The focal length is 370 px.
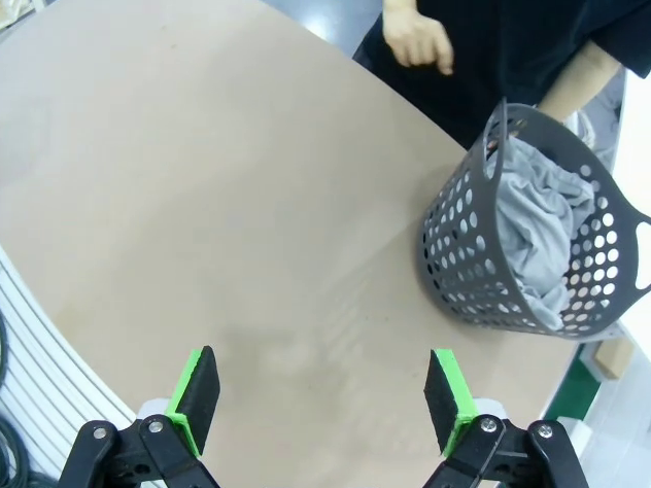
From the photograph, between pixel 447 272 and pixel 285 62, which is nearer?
pixel 447 272

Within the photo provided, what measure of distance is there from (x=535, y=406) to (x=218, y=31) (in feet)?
2.56

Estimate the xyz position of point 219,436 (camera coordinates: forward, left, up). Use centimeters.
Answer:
(38.3, 12.3, -22.3)

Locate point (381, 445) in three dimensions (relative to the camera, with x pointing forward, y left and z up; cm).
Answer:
(41.4, -7.0, -25.0)

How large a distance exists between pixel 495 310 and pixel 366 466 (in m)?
0.25

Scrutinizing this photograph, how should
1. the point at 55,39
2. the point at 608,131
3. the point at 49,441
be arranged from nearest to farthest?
the point at 49,441, the point at 55,39, the point at 608,131

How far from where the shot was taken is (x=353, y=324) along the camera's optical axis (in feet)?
1.47

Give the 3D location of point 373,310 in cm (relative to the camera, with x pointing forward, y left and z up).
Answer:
(45.8, -6.0, -8.3)

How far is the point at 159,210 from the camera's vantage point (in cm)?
44.0

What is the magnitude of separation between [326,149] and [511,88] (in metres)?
0.32

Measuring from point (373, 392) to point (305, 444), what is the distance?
0.343 feet

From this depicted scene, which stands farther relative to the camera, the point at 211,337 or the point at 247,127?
the point at 247,127

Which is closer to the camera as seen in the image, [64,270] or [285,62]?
[64,270]

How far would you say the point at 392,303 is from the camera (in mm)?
465

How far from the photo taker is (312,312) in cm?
44.3

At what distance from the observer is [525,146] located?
1.249ft

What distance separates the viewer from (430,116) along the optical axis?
0.63m

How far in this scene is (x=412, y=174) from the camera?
52.3cm

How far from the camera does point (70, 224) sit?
41.0 centimetres

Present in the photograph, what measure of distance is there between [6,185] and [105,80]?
0.735ft

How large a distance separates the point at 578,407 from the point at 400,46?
63.26 inches

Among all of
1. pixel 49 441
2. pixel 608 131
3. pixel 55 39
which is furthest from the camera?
pixel 608 131

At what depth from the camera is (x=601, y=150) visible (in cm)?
199.3
